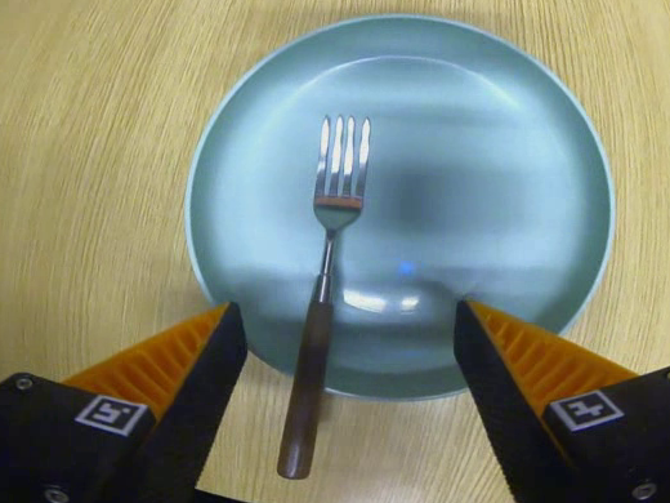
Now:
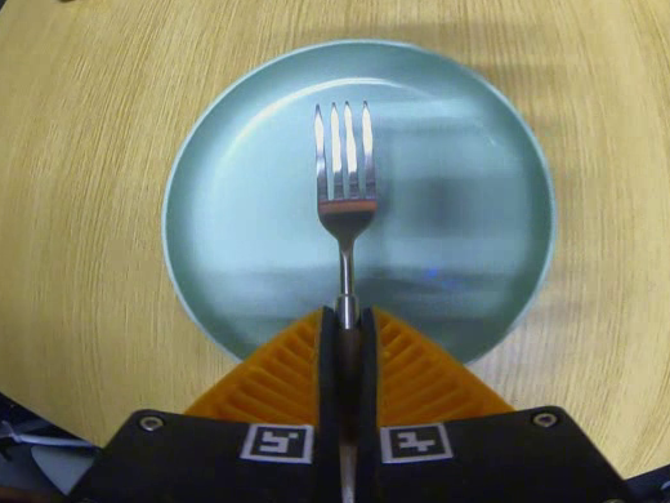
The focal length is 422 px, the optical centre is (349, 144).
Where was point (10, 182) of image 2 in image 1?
[0, 140]
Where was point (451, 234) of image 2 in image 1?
[503, 228]
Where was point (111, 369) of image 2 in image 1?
[101, 359]
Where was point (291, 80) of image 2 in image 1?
[342, 51]
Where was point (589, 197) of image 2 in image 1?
[631, 201]
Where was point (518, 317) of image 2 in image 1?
[575, 314]
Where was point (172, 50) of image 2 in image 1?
[201, 9]
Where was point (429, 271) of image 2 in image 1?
[478, 267]
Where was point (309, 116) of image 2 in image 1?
[359, 91]
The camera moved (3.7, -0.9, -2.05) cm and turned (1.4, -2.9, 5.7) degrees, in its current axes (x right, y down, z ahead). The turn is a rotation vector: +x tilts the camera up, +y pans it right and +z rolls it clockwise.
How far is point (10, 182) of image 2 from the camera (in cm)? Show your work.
In image 1: (0, 140)
Lens distortion: too large to triangulate
Estimated depth ≈ 27.2 cm
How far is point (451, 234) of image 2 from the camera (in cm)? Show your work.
In image 1: (503, 228)
Lens distortion: too large to triangulate
Estimated depth ≈ 20.9 cm
